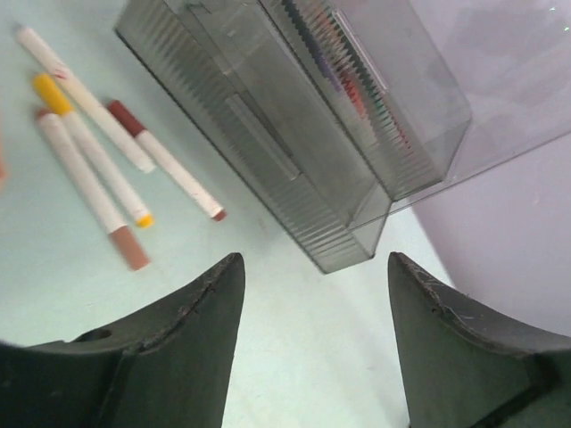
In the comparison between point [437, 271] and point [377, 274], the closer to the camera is point [377, 274].
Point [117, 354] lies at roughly 5.7 cm from the camera.
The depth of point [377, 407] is 38.4 cm.
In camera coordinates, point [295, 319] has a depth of 35.5 cm.
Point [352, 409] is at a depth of 36.0 cm.
